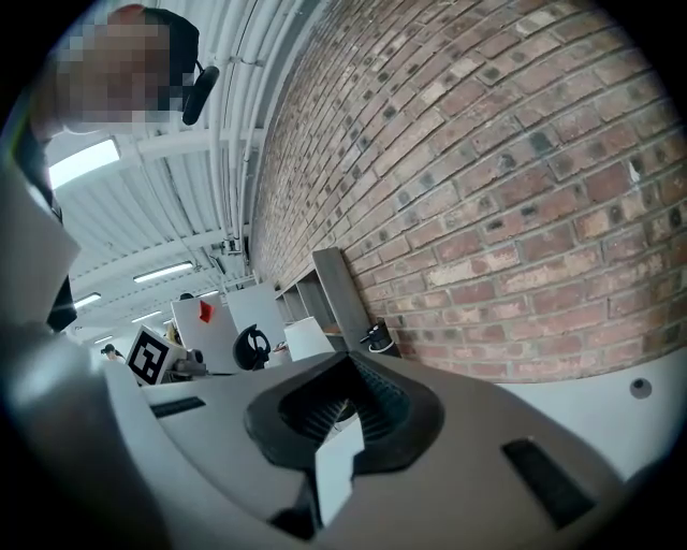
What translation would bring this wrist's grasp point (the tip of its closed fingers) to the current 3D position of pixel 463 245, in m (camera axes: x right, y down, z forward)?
(0.274, -0.115, 0.221)

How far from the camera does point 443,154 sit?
292mm

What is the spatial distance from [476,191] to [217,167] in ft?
5.979

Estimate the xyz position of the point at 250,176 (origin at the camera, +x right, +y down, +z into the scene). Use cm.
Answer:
(-110.1, -108.8, 153.9)

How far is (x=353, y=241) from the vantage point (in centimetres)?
61.3

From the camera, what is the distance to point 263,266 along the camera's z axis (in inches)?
89.06

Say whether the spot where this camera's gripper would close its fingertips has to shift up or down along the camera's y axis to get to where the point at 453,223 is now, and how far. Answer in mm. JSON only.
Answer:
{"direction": "up", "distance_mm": 165}

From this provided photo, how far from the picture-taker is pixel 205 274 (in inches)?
137.20

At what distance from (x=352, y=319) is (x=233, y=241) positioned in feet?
9.566

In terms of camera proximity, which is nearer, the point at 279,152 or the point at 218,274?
the point at 279,152

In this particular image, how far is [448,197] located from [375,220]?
235 mm

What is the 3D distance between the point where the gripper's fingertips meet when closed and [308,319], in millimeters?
466

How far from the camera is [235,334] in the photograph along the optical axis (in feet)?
4.285

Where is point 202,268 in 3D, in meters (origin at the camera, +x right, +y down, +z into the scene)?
(-3.687, -0.106, 3.335)

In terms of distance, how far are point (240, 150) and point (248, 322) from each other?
162.6 centimetres

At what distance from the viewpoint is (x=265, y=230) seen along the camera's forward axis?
1.634m

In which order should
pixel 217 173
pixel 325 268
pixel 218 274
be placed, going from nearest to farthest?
1. pixel 325 268
2. pixel 217 173
3. pixel 218 274

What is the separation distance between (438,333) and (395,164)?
0.502 metres

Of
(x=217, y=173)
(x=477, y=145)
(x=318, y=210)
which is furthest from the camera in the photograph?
(x=217, y=173)

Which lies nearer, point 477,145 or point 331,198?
point 477,145

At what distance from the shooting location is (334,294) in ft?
1.962

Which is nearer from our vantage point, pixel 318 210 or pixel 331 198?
pixel 331 198

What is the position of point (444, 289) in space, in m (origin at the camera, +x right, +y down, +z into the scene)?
(0.257, 0.046, 0.391)

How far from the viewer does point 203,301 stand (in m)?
1.141

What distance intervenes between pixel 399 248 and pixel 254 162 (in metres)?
1.795

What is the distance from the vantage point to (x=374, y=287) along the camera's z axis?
23.49 inches

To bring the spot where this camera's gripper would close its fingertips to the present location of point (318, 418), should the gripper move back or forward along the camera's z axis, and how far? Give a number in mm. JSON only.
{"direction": "back", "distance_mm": 37}
